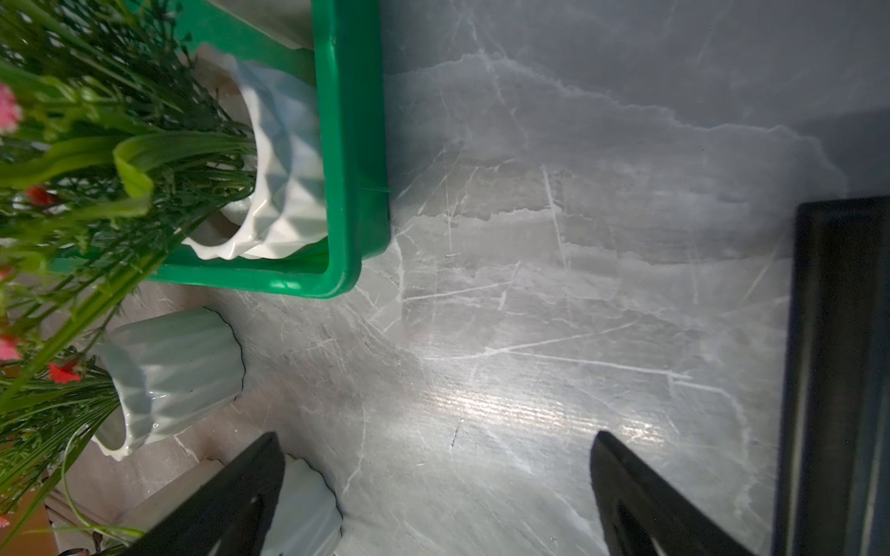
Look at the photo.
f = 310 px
### Going 20 cm along the direction the fingers point: short of the pot at x=171, y=357 still? Return a boolean.
false

### Which way should I jog the tool to line it up with the pot at x=171, y=357, left or right? Tell me briefly.
Left, judging by the image.

